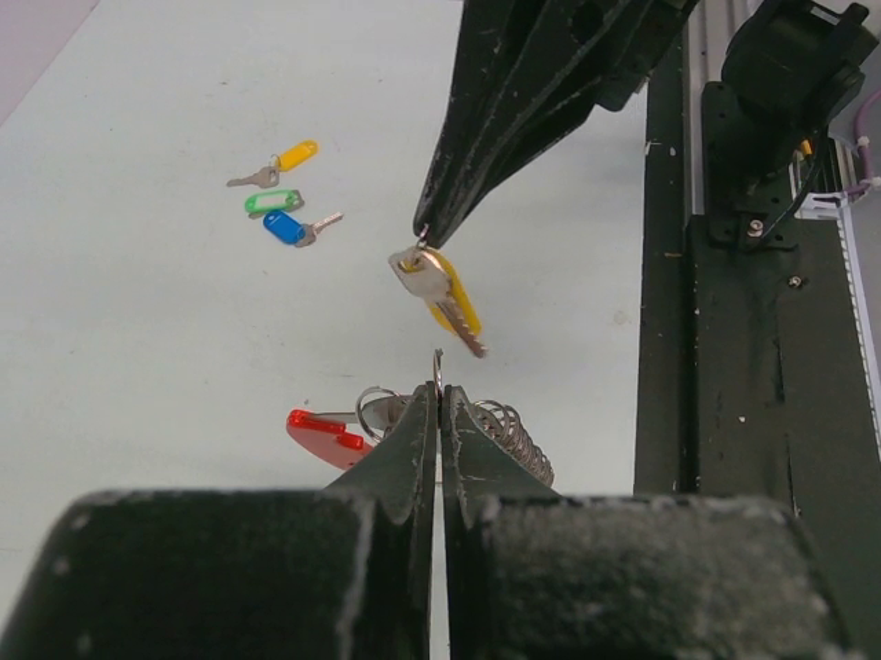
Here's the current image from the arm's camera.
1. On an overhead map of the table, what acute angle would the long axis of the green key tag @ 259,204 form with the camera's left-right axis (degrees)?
about 5 degrees
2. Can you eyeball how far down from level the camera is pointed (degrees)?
about 61 degrees
